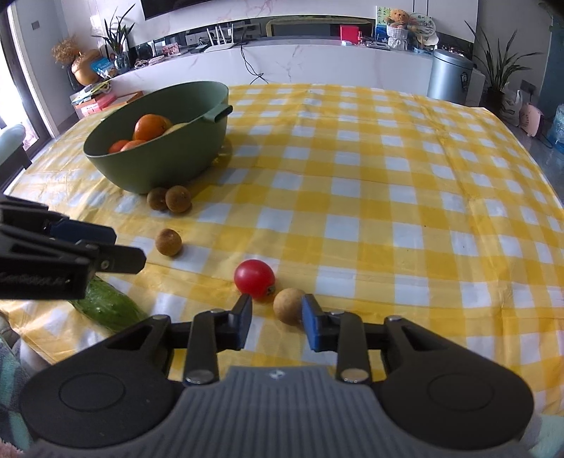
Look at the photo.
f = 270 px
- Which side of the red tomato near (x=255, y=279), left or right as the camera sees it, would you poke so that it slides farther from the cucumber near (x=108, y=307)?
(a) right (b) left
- (b)
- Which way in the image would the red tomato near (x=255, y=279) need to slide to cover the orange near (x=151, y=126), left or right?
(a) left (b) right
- (a)
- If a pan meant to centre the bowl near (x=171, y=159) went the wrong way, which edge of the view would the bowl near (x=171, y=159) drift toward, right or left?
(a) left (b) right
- (a)
